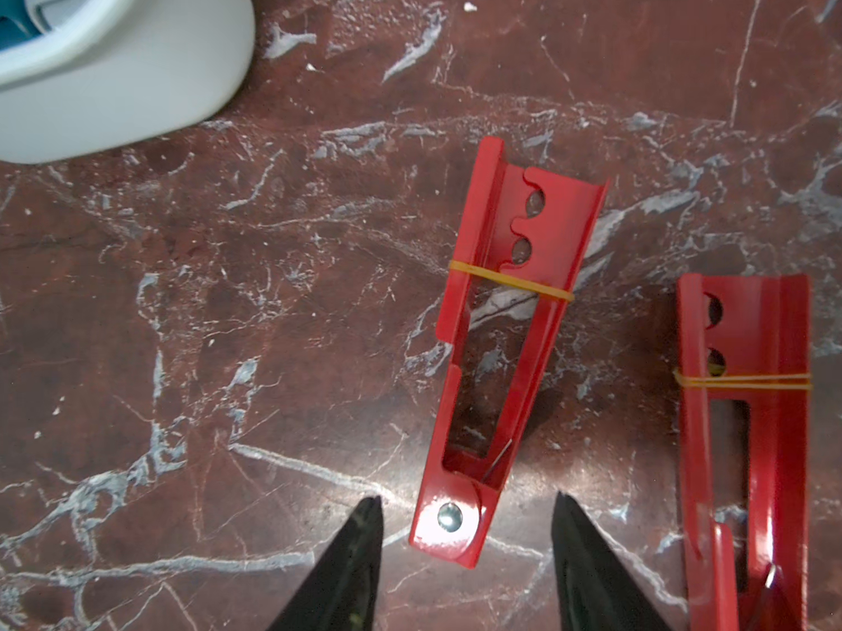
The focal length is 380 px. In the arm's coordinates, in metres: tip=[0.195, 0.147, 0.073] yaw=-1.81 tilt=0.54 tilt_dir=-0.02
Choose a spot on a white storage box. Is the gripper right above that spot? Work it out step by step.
White storage box: pixel (144, 62)
Spot straight below the gripper: (486, 445)
Offset right in the image ≈ -0.108 m
Offset up in the image ≈ 0.124 m
Image right, in the arm's axes = (cos(yaw), sin(yaw)) = (cos(-1.81), sin(-1.81)) = (-0.237, -0.972)
Image up, in the arm's axes = (-sin(yaw), cos(yaw)) = (0.972, -0.237)
Move = offset right × image right + offset up × image up = -0.108 × (-0.237, -0.972) + 0.124 × (0.972, -0.237) = (0.146, 0.076) m
Target = tip + move = (0.195, 0.147) + (0.146, 0.076) = (0.341, 0.223) m
Distance to move = √(0.146² + 0.076²) = 0.165 m
Lined up (within 0.02 m)? 0.165 ≥ 0.02, so no
